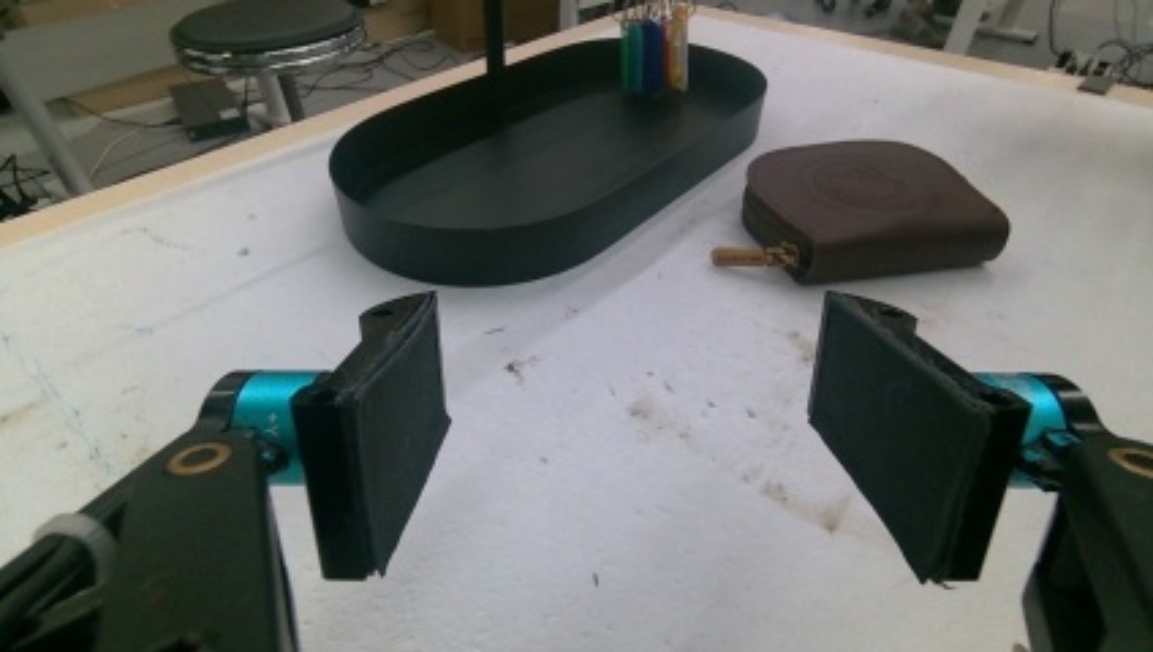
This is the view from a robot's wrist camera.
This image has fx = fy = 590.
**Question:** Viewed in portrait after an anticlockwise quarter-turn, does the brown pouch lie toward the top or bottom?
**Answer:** top

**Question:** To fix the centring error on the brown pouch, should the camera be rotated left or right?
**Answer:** right

